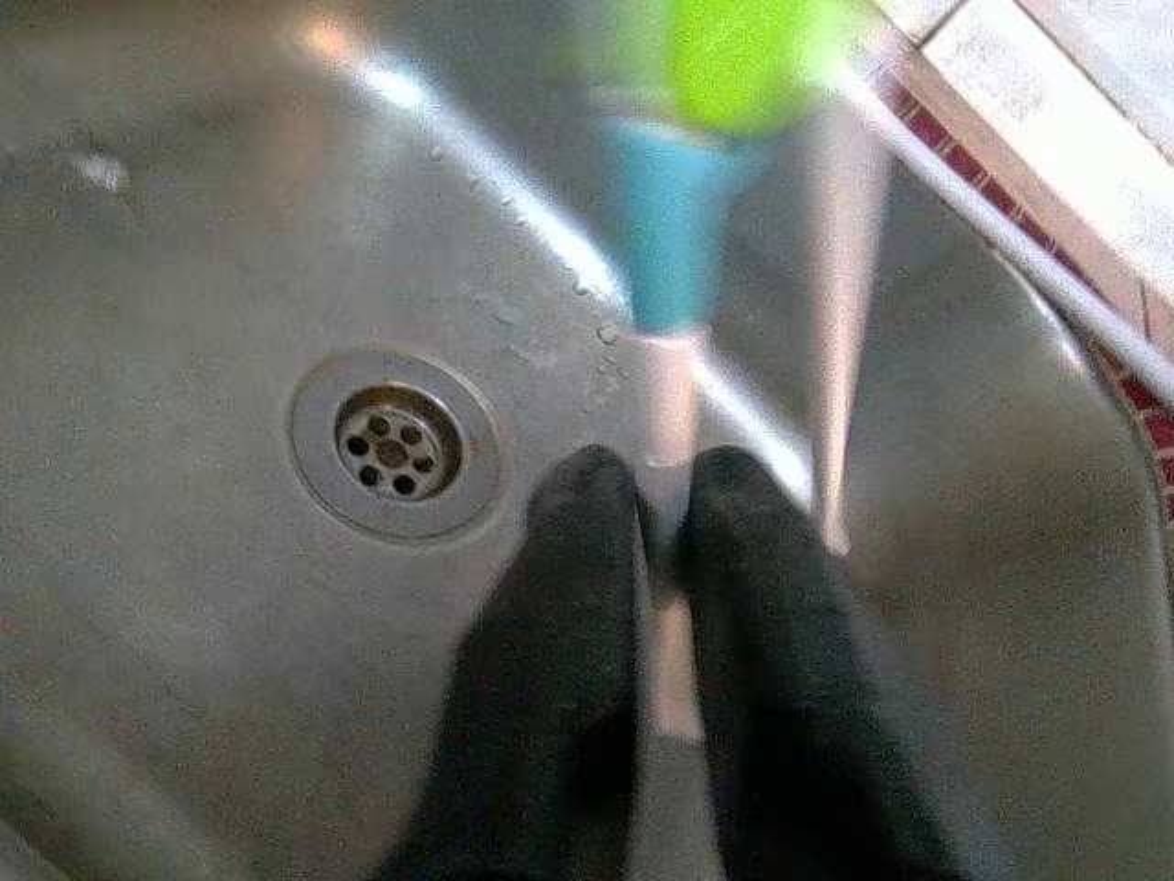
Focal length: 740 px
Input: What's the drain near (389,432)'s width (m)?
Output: About 0.078 m
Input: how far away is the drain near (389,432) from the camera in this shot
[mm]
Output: About 282 mm
